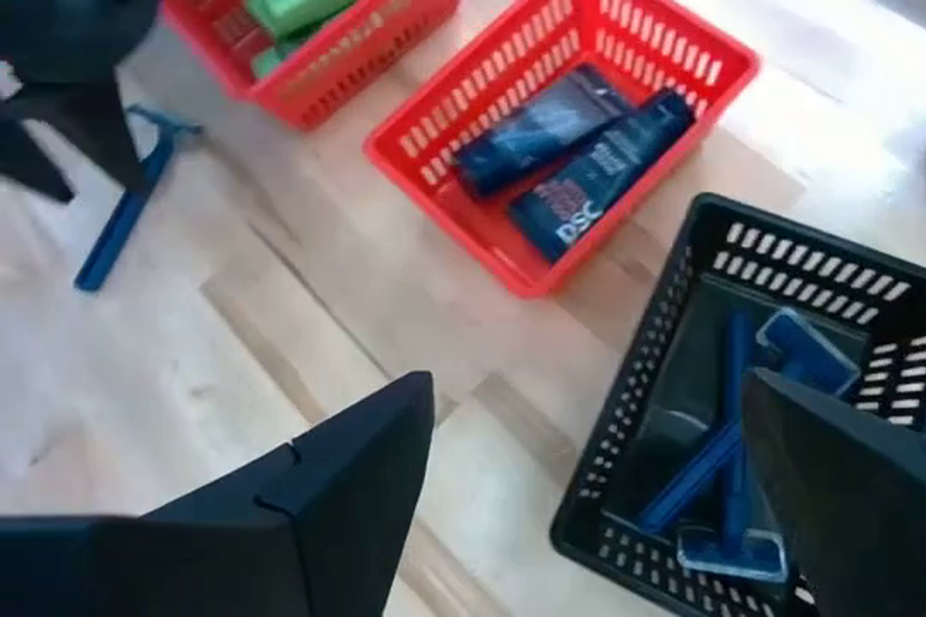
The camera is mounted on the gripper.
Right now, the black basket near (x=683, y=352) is 6.5 in from the gripper tips.
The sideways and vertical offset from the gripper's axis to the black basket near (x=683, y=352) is 2.1 in to the right and 2.3 in down.
